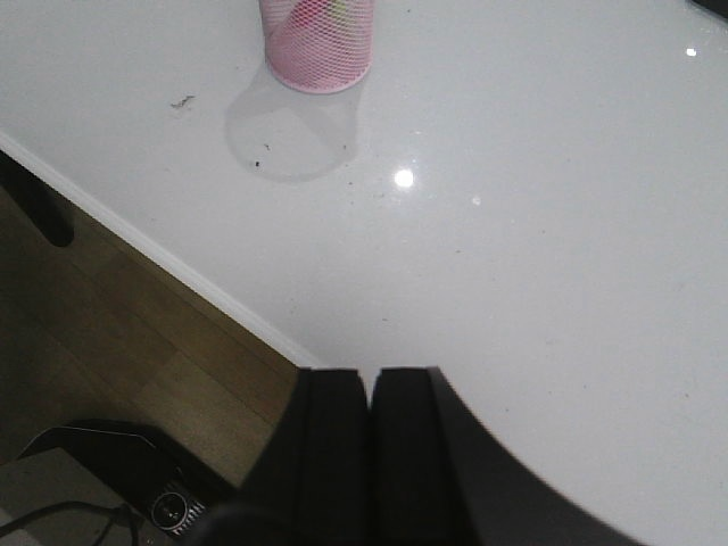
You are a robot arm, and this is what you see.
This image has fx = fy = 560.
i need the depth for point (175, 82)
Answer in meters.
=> 0.412 m
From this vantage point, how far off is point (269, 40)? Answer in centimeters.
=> 39.5 cm
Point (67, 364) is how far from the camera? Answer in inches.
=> 44.5 in
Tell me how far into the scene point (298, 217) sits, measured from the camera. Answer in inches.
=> 14.6 in
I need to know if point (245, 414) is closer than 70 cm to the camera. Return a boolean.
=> false
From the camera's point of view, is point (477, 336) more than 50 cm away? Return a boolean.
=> false
